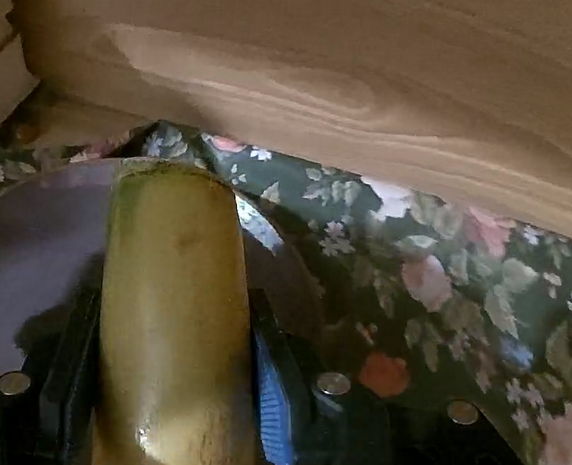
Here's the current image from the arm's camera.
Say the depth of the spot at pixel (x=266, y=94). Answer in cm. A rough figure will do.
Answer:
26 cm.
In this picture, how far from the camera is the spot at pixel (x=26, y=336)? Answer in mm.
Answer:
175 mm.
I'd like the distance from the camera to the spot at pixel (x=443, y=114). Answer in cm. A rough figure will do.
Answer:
24 cm.
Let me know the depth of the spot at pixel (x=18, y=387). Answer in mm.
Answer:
67 mm.
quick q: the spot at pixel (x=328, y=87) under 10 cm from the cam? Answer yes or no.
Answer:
No.
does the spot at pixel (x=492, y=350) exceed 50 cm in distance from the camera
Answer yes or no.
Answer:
No.
